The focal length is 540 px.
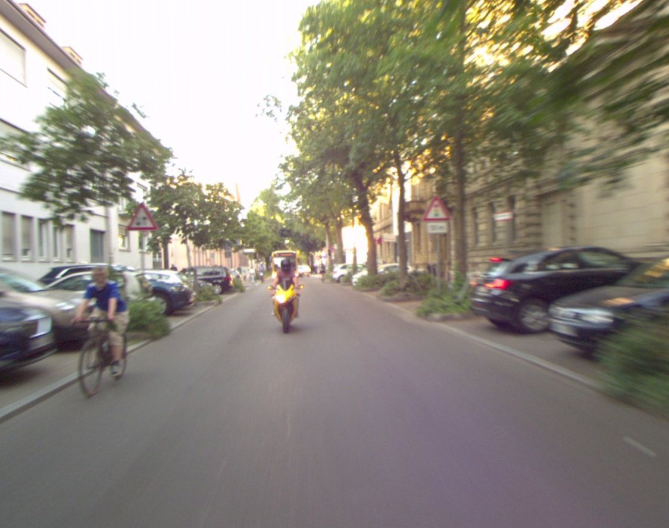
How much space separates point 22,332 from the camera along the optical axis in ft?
23.2

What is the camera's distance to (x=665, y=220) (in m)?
14.2

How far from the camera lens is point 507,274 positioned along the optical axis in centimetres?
1049

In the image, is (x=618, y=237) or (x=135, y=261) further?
(x=135, y=261)

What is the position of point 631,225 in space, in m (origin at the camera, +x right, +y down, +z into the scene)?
(8.62, -1.10, 15.94)

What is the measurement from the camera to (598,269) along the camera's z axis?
11931 mm

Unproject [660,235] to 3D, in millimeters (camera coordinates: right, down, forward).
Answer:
(8527, -723, 14373)

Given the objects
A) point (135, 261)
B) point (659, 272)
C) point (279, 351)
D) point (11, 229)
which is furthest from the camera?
point (135, 261)

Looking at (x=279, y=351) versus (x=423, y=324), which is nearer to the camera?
(x=279, y=351)

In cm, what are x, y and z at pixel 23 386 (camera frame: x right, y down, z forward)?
(-442, 175, 757)

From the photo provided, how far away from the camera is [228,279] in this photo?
30270mm

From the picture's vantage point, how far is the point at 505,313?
10.2 m

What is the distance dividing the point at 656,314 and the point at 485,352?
3368 millimetres

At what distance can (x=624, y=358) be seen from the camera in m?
5.67

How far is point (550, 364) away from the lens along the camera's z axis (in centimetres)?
816

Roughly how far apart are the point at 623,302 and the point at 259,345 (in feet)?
22.5

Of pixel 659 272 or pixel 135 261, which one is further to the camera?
pixel 135 261

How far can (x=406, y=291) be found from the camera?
70.3ft

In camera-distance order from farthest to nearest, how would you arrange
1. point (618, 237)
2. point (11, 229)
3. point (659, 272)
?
point (11, 229) > point (618, 237) > point (659, 272)

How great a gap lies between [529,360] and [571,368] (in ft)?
2.99

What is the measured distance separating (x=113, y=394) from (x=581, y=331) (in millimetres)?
6339

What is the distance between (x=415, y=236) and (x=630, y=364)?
38705mm

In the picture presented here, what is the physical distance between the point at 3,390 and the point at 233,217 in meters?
27.3
